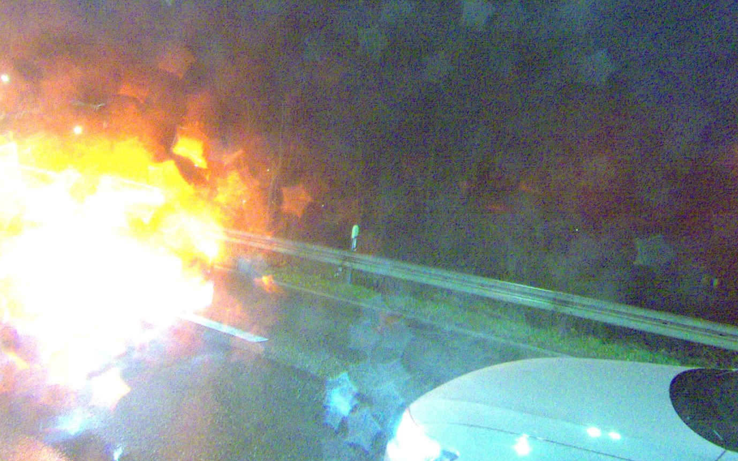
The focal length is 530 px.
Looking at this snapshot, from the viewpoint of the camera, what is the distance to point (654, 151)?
2581cm

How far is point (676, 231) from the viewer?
22999 mm

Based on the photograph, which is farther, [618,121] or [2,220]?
[618,121]

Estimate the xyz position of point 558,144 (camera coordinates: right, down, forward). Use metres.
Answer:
(5.14, -2.23, 14.13)

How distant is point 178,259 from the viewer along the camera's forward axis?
498cm

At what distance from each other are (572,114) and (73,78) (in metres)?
33.5

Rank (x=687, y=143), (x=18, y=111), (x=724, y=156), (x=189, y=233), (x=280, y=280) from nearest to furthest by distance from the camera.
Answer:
(x=189, y=233) → (x=280, y=280) → (x=724, y=156) → (x=687, y=143) → (x=18, y=111)

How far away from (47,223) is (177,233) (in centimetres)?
101

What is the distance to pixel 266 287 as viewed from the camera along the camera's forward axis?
10.3 m

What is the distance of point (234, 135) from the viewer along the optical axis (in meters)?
17.0

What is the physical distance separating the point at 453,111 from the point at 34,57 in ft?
97.3

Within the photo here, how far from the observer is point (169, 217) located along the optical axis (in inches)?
195

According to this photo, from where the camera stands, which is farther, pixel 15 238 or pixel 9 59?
pixel 9 59

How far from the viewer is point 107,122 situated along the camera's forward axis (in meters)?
23.2

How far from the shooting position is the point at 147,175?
19.9 metres

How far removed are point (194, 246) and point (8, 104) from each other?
3607 centimetres

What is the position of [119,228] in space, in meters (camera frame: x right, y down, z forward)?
(-2.09, -0.01, 4.46)

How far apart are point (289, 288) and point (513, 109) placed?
795cm

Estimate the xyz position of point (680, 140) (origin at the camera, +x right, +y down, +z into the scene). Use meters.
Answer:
(16.07, -4.50, 26.81)

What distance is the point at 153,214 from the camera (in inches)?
230

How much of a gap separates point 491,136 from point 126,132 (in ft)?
52.5

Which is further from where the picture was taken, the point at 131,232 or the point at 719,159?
the point at 719,159

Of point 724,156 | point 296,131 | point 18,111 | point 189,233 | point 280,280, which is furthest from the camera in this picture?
point 18,111
